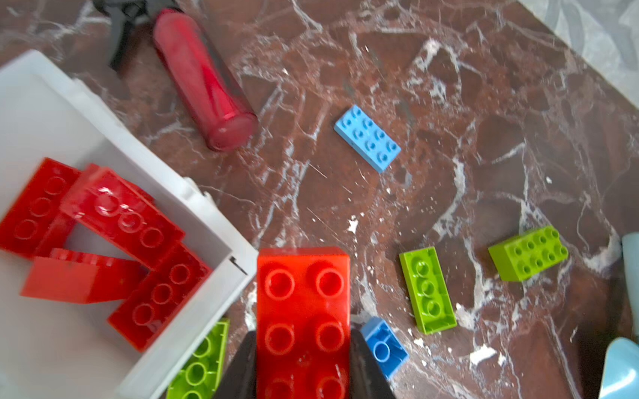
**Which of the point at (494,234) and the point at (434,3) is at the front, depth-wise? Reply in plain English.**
Of the point at (494,234) and the point at (434,3), the shallower in depth is the point at (494,234).

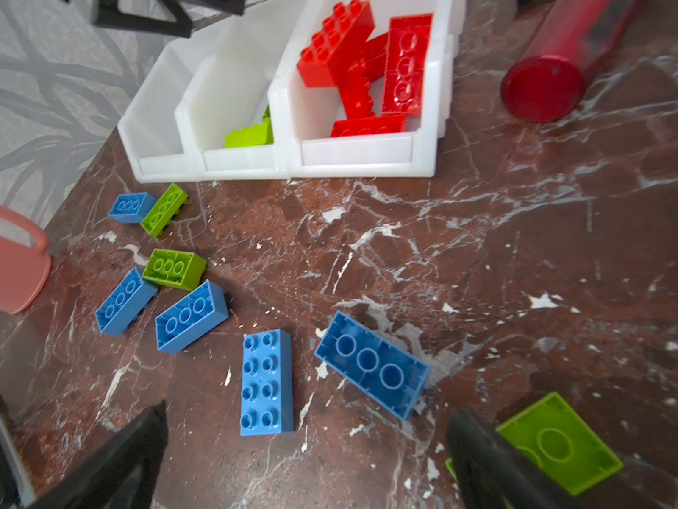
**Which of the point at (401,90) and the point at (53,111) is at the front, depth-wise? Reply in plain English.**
Of the point at (401,90) and the point at (53,111), the shallower in depth is the point at (401,90).

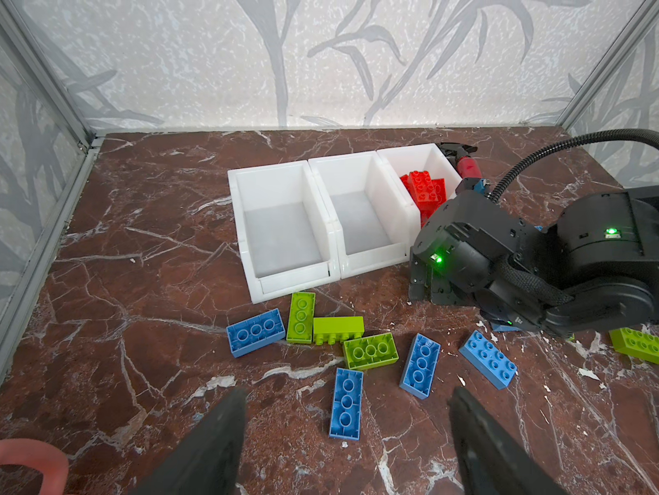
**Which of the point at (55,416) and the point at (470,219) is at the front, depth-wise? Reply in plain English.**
Of the point at (55,416) and the point at (470,219), the shallower in depth is the point at (470,219).

